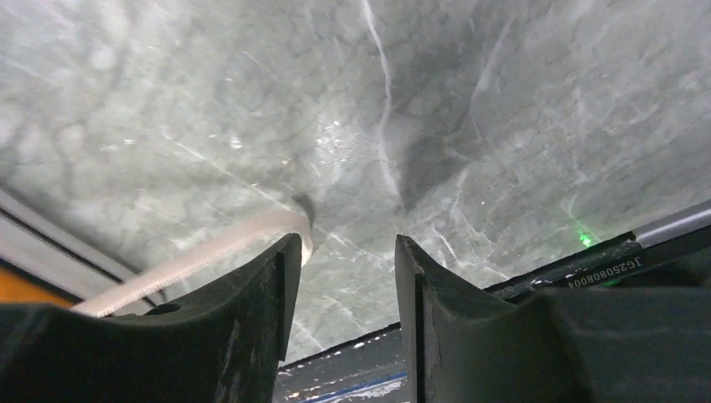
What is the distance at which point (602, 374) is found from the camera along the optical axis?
0.03 m

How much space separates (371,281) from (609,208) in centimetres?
11.6

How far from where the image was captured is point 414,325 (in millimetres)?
100

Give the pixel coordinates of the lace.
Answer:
(226, 247)

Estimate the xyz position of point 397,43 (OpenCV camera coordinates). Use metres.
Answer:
(0.010, -0.046, 0.106)

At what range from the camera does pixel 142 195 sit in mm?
151

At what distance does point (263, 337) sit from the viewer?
0.320ft

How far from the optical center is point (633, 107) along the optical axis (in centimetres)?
12.0

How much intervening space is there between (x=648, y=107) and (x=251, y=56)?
0.13 m

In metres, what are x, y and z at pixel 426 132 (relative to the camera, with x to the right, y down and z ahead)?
(0.023, -0.024, 0.128)

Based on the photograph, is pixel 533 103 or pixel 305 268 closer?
pixel 533 103

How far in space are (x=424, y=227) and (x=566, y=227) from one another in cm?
6.4

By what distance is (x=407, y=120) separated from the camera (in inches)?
4.90

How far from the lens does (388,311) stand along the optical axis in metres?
0.22

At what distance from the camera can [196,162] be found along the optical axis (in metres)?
0.14

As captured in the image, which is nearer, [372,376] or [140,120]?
[140,120]

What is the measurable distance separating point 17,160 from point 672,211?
267 mm

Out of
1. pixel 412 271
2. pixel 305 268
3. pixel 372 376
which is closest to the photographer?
pixel 412 271
